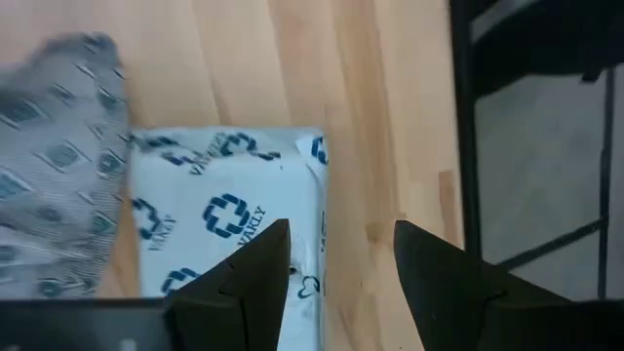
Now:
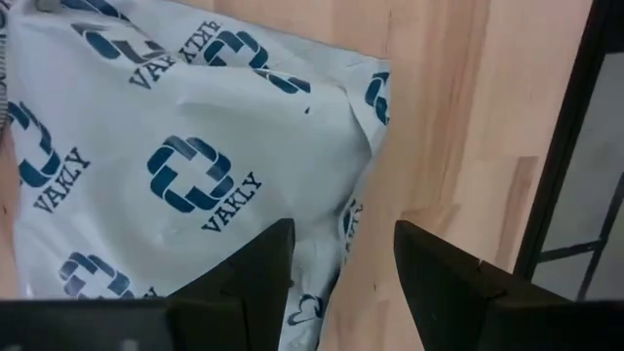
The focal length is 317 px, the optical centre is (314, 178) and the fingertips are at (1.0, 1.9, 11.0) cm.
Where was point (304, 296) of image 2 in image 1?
[305, 277]
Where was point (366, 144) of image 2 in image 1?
[315, 178]
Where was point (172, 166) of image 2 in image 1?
[215, 214]
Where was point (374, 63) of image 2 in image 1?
[313, 133]
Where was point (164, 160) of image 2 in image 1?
[210, 212]
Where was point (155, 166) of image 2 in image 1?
[207, 216]
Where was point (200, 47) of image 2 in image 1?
[217, 147]
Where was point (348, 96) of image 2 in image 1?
[301, 154]
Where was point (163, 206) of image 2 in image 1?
[214, 236]
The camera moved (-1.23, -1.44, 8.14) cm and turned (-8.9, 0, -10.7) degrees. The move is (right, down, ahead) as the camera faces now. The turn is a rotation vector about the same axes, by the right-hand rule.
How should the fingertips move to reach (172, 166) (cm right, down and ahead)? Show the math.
In image 1: (215, 214)
Lens distortion: small
Without the rotation = (215, 214) rotated by (8.9, 0, 10.7) degrees = (215, 146)
Shift in x = 215 - 172 = 43 px
Pixels from centre = 215 - 314 = -99 px
Depth = (focal length · move right - pixels from centre · move ahead) / shift = (317 · (-1.23) - (-99) · 8.14) / 43 = (-389.91 - (-805.86)) / 43 = 415.95 / 43 = 9.7 cm
Right of the camera = (x - centre x) · depth / focal length = (172 - 314) · 9.7 / 317 = -4.3 cm
Down from the camera = (y - centre y) · depth / focal length = (166 - 178) · 9.7 / 317 = -0.4 cm
From the fingertips = (right, down, depth) - fingertips = (-4.3, -0.4, 9.7) - (1.0, 1.9, 11.0) = (-5.3, -2.3, -1.3) cm
Between the fingers? no
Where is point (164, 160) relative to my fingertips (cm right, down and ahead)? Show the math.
In image 1: (210, 212)
Lens distortion: small
Without the rotation = (210, 212) rotated by (8.9, 0, 10.7) degrees = (210, 143)
Shift in x = 210 - 164 = 46 px
Pixels from centre = 210 - 314 = -104 px
Depth = (focal length · move right - pixels from centre · move ahead) / shift = (317 · (-1.23) - (-104) · 8.14) / 46 = (-389.91 - (-846.56)) / 46 = 456.65 / 46 = 9.9 cm
Right of the camera = (x - centre x) · depth / focal length = (164 - 314) · 9.9 / 317 = -4.7 cm
Down from the camera = (y - centre y) · depth / focal length = (160 - 178) · 9.9 / 317 = -0.6 cm
From the fingertips = (right, down, depth) - fingertips = (-4.7, -0.6, 9.9) - (1.0, 1.9, 11.0) = (-5.7, -2.5, -1.1) cm
Between the fingers? no
